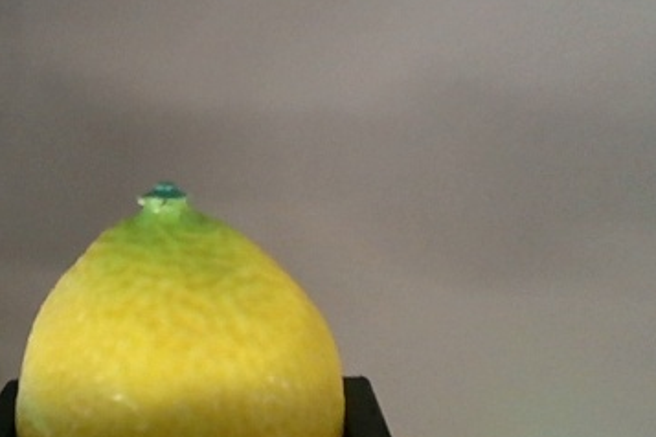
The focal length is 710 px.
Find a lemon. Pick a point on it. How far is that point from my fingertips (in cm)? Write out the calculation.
Where the fingertips would meet: at (189, 403), depth ≈ 16.4 cm
Lemon: at (180, 403), depth ≈ 11.3 cm
Forward = object depth − fingertip depth = 11.3 − 16.4 = -5.1 cm
Right of the fingertips ≈ 0.2 cm
Down from the fingertips ≈ -1.9 cm
Straight-line distance = √(forward² + right² + down²) = √((-5.1)² + 0.2² + (-1.9)²) = 5.4 cm
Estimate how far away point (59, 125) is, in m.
0.26
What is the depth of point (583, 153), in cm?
24.3
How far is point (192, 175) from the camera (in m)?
0.27
